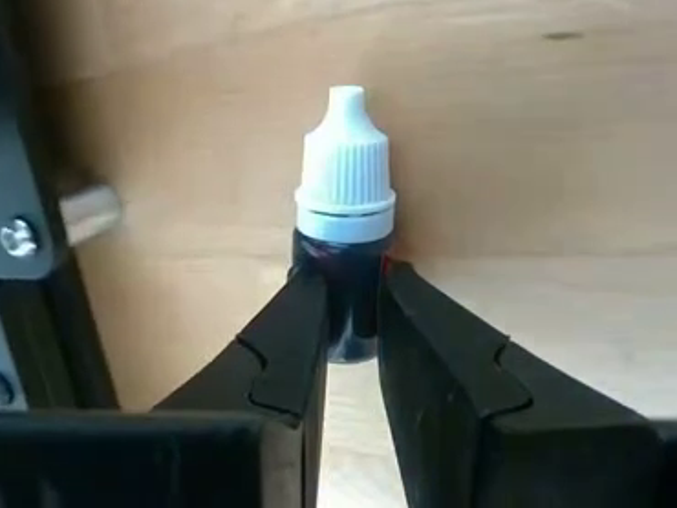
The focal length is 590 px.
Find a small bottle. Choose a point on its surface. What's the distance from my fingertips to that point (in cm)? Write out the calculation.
Where the fingertips would meet: at (331, 289), depth ≈ 11.0 cm
Small bottle: at (346, 198), depth ≈ 10.3 cm
Ahead = object depth − fingertip depth = 10.3 − 11.0 = -0.7 cm
Right of the fingertips ≈ 0.2 cm
Down from the fingertips ≈ -1.7 cm
Distance = √(ahead² + right² + down²) = √((-0.7)² + 0.2² + (-1.7)²) = 1.8 cm
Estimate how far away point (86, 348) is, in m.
0.16
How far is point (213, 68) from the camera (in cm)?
12.5
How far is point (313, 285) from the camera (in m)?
0.09
